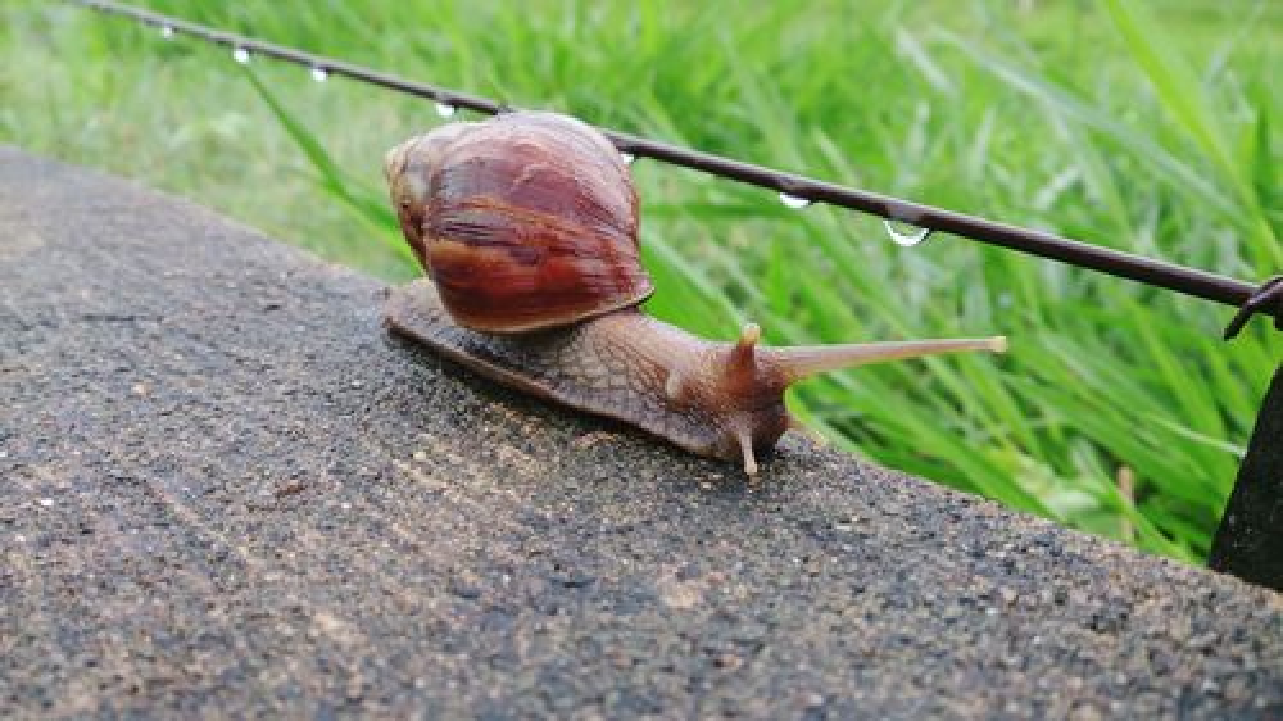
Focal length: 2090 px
Q1. Tell me how wide the spiral brown shell @ [522, 221] is. Tell me briefly.
A1. Roughly 4.1 centimetres.

